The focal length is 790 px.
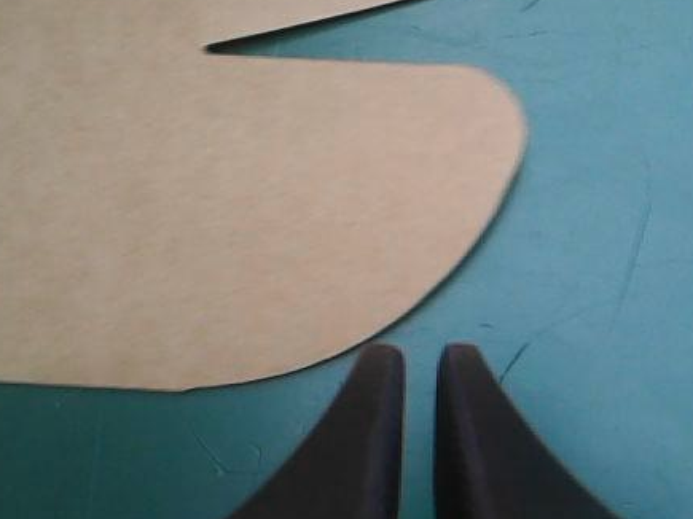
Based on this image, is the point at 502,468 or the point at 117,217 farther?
the point at 117,217

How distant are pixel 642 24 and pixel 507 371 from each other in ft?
0.32

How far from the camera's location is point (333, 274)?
20.8cm

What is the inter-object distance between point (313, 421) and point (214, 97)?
0.09 m

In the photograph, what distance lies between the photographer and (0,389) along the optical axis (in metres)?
0.22

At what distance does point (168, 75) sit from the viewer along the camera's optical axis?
8.89 inches

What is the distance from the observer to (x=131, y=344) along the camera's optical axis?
21.6 cm

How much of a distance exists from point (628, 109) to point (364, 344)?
9.2cm

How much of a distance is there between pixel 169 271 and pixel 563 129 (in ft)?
0.37

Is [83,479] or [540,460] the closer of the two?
[540,460]

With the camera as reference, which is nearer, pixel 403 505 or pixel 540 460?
pixel 540 460

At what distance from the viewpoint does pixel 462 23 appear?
0.697 feet

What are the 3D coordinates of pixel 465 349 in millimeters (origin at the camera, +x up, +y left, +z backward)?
(-13, -18, -117)

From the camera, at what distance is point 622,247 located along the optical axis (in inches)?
7.59

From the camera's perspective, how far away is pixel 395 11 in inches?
8.56

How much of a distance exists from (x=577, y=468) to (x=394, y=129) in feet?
0.32

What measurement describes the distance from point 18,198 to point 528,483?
0.19 m

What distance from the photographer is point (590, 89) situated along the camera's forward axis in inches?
7.93

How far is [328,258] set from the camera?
0.685 feet

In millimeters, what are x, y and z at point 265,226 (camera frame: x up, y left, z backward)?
(9, 22, -213)

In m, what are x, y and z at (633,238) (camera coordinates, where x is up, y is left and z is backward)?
(0.005, -0.072, -0.193)
